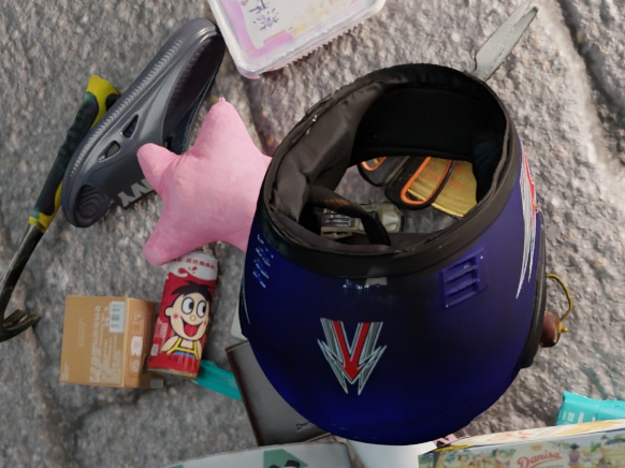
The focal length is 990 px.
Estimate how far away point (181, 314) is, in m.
1.016
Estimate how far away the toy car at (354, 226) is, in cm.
100.3
